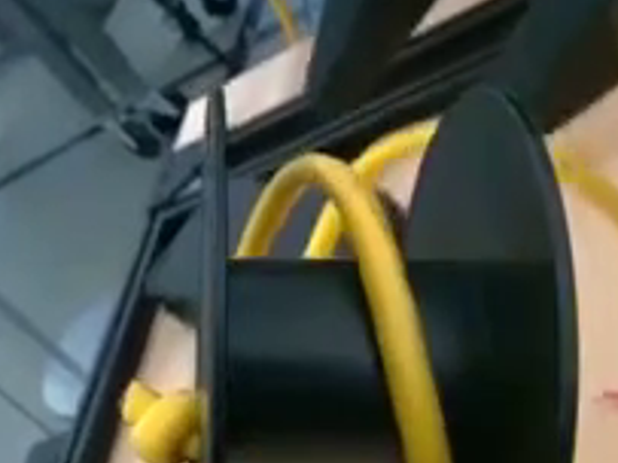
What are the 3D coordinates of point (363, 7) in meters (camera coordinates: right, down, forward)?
(0.009, -0.042, 0.200)

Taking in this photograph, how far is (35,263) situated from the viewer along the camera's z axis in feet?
8.83

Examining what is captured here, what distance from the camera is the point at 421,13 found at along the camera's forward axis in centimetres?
21.4

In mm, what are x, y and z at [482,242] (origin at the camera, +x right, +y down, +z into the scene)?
(20, 2, 126)

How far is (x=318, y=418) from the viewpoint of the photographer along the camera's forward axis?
0.11 m

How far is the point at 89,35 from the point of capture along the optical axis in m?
2.61

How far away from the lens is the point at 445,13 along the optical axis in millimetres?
668

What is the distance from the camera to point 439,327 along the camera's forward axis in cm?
12.0

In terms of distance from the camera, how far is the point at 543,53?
0.18m

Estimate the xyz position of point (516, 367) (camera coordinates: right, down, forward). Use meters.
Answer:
(0.022, 0.015, 0.114)

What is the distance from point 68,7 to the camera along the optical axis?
2567mm

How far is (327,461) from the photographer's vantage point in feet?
0.39
